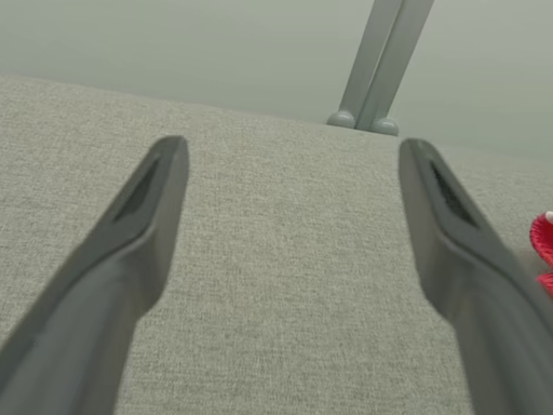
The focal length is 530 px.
Prompt: Roughly how far is pixel <471, 90> from pixel <442, 204> in the actual scene?
A: 71.7 cm B: 35.0 cm C: 299.8 cm D: 146.6 cm
Response: A

Prompt: Which object, pixel <471, 90> or pixel <187, 291>, has more distance to the camera?
A: pixel <471, 90> B: pixel <187, 291>
Response: A

Prompt: What distance is pixel <307, 65> from the camera at?
A: 119.0 cm B: 23.9 cm C: 40.8 cm D: 69.7 cm
Response: D

Prompt: Is it pixel <442, 204> or pixel <258, 306> that's closer to the camera?
A: pixel <442, 204> B: pixel <258, 306>
Response: A

Prompt: What's the distance to pixel <246, 166> from the camera position?
A: 55.0 cm B: 34.4 cm C: 87.8 cm
Response: B

